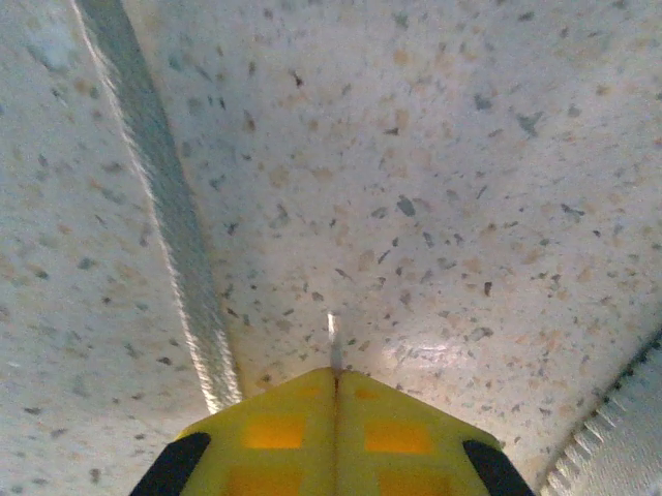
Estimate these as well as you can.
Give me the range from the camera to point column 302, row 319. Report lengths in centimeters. 9.2
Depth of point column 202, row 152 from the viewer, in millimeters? 79
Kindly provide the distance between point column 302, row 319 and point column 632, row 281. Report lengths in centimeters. 8.4
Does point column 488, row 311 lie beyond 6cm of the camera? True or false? True
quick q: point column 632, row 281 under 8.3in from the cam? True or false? True
